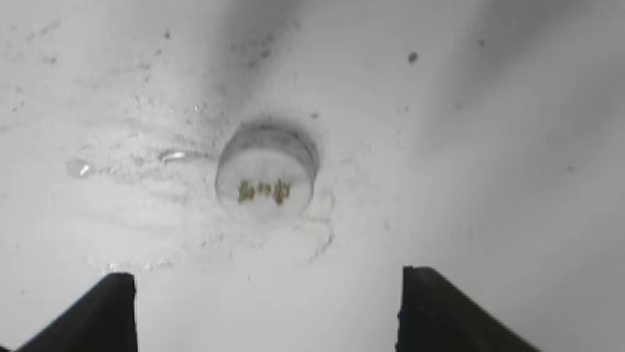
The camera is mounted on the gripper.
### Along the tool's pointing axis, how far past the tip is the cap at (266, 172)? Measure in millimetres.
Approximately 45 millimetres.

